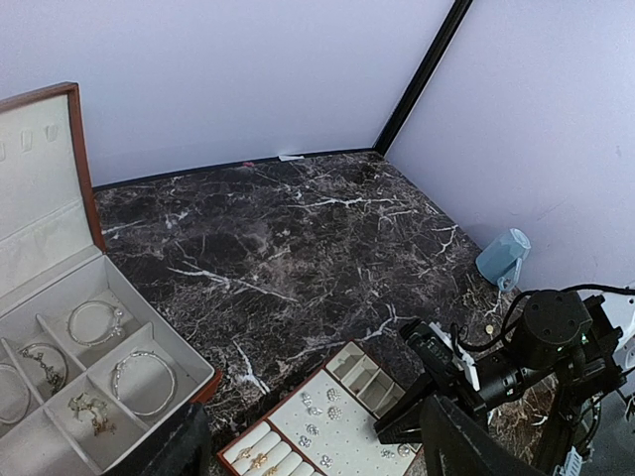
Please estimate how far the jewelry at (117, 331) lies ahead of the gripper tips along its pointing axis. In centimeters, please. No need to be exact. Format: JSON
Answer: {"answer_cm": 18}
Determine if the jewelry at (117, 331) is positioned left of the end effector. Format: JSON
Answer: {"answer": true}
